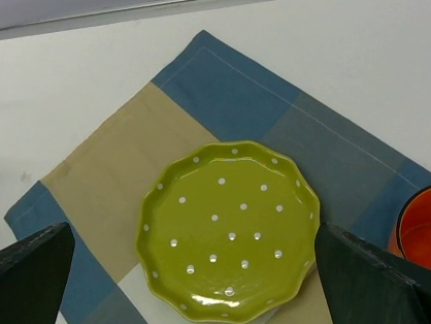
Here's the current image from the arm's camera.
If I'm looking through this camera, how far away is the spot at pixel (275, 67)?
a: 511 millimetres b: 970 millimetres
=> a
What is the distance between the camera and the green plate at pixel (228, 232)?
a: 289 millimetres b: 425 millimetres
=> b
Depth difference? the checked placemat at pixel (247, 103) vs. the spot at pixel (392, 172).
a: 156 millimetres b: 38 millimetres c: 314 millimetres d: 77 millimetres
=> d
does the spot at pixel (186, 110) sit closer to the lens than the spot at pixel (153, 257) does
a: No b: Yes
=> a
